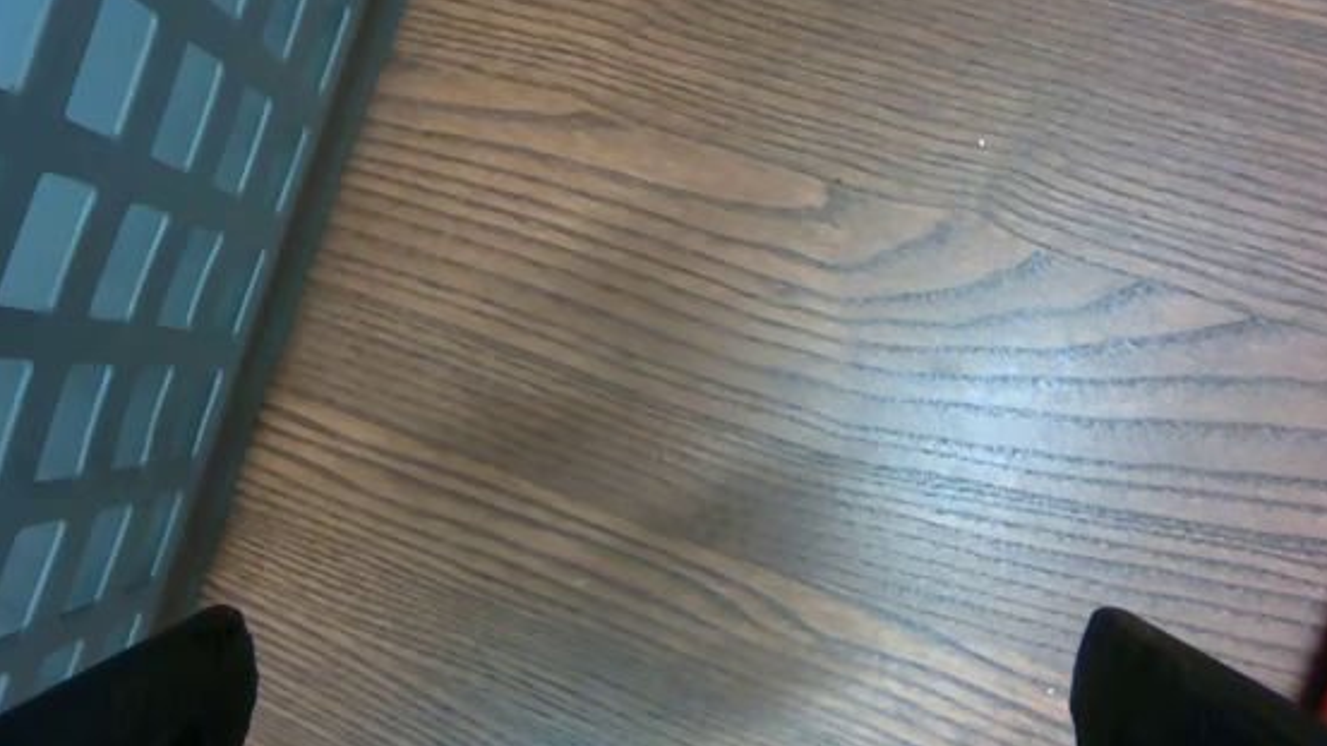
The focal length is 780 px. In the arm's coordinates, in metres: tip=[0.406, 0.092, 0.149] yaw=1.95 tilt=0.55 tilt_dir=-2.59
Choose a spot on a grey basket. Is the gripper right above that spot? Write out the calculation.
Grey basket: pixel (128, 77)
Going straight down, the gripper lands at: (701, 521)
Offset right in the picture ~ -0.107 m
Offset up in the picture ~ 0.095 m
Picture right, in the arm's axes = (cos(yaw), sin(yaw)) = (cos(1.95), sin(1.95)) = (-0.370, 0.929)
Picture up, in the arm's axes = (-sin(yaw), cos(yaw)) = (-0.929, -0.370)
Move = offset right * picture right + offset up * picture up = -0.107 * (-0.370, 0.929) + 0.095 * (-0.929, -0.370) = (-0.049, -0.135) m
New position = tip + move = (0.406, 0.092) + (-0.049, -0.135) = (0.357, -0.043) m
Distance to move = sqrt((-0.049)**2 + (-0.135)**2) = 0.144 m
Lined up (within 0.02 m)? 0.144 >= 0.02, so no
